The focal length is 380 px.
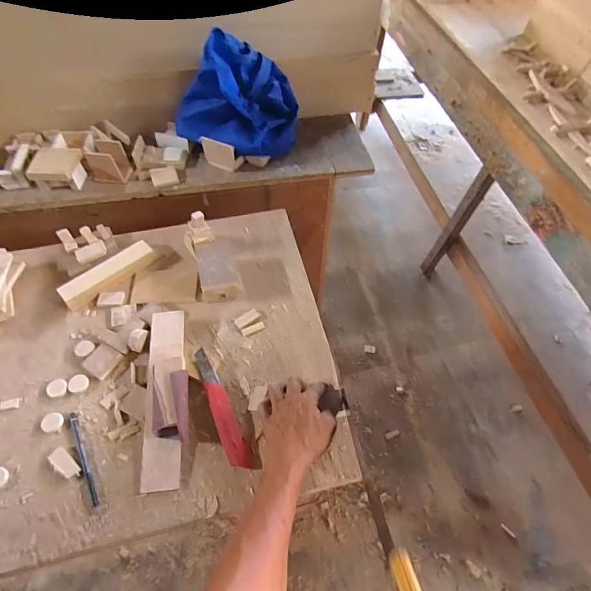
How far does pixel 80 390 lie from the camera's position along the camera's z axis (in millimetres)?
573

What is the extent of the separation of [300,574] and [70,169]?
118.3 centimetres

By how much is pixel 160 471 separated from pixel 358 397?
38.29 inches

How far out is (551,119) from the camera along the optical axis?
0.993m

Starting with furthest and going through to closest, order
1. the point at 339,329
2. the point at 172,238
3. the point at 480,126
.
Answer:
the point at 339,329 > the point at 480,126 > the point at 172,238

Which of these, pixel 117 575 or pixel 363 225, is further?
pixel 363 225

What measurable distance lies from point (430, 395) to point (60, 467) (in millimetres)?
1183

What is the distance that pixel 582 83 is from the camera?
1028mm

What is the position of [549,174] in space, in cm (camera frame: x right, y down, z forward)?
(64.3, -30.7, 96.4)

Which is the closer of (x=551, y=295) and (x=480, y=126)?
(x=480, y=126)

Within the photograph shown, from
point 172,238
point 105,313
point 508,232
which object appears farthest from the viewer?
point 508,232

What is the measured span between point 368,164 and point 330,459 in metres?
0.629

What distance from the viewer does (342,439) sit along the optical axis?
547mm

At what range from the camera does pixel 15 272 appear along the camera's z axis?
660mm

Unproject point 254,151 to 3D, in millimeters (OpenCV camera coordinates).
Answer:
(-87, -301, 799)

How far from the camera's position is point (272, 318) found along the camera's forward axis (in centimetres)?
65.7

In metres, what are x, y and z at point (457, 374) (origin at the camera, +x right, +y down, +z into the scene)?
(0.605, 0.296, 1.420)

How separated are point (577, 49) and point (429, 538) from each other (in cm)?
151.2

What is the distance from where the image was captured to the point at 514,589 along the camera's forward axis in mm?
1049

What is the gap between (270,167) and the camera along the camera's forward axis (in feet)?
2.797

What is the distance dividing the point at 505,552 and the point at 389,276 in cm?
103.5

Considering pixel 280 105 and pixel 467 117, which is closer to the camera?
pixel 280 105

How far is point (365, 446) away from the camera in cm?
128.0
